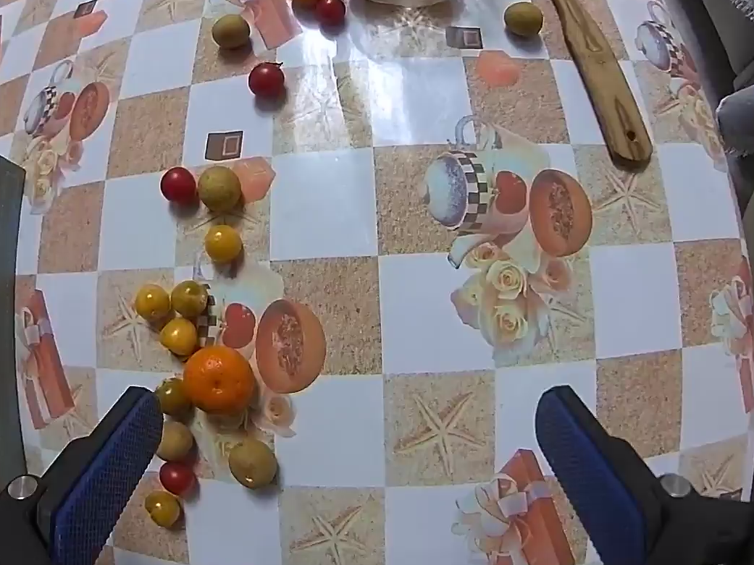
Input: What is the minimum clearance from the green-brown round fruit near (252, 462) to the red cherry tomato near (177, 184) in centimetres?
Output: 15
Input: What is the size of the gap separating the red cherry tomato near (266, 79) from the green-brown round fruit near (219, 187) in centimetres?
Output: 5
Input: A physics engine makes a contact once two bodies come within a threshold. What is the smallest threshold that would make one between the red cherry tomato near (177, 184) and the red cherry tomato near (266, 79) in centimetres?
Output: 7
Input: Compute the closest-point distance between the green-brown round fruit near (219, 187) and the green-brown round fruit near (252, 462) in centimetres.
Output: 13
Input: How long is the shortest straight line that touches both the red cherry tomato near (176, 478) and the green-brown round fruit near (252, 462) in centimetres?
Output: 3
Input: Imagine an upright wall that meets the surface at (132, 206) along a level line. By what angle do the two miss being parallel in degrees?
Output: 90
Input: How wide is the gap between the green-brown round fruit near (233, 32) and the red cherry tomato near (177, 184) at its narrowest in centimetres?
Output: 10
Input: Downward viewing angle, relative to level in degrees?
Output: 82
